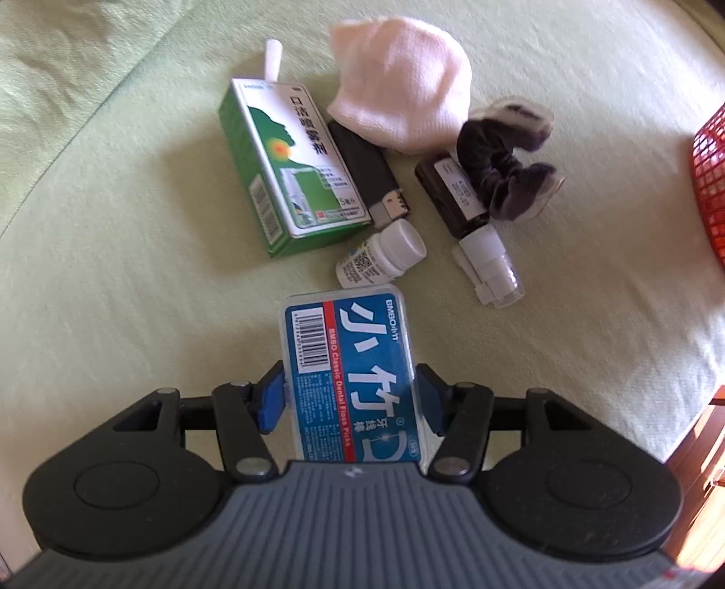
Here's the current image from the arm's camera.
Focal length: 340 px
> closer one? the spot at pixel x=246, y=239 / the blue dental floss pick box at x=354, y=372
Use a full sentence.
Weighing the spot at pixel x=246, y=239 against the blue dental floss pick box at x=354, y=372 for camera distance, the nearer is the blue dental floss pick box at x=354, y=372.
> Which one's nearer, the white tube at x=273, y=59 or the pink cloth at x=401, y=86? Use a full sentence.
The white tube at x=273, y=59 and the pink cloth at x=401, y=86 differ in depth, and the closer of them is the pink cloth.
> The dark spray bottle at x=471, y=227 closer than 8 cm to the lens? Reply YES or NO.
NO
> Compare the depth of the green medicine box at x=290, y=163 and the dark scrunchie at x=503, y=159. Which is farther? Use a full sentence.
Depth comparison of the green medicine box at x=290, y=163 and the dark scrunchie at x=503, y=159: the farther is the green medicine box.
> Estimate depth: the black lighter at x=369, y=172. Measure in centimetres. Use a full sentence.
The picture puts the black lighter at x=369, y=172 at a depth of 19.2 cm.
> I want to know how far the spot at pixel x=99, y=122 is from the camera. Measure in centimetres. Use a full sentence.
From the viewpoint of this photo, the spot at pixel x=99, y=122 is 23.3 cm away.
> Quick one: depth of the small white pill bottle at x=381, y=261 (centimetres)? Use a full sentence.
Seen from the camera, the small white pill bottle at x=381, y=261 lies at a depth of 17.1 cm.
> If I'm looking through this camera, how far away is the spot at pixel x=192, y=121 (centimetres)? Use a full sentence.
Seen from the camera, the spot at pixel x=192, y=121 lies at a depth of 21.6 cm.
